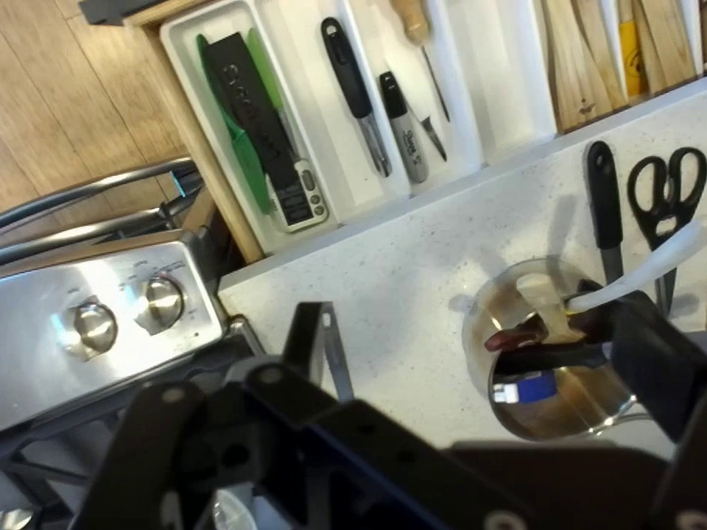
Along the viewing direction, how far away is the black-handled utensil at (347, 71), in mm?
611 mm.
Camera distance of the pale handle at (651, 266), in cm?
34.0 cm.
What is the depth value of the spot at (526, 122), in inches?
26.3 in.
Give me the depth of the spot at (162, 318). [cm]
52.1 cm.
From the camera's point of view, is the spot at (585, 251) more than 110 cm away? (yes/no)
No.
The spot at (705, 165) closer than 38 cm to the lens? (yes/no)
No.
